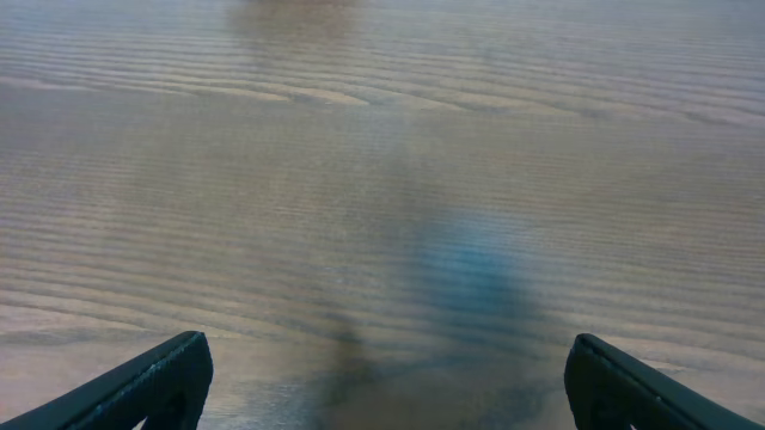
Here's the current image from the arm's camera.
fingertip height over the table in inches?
4.0
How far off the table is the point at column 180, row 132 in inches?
0.0
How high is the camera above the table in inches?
7.8
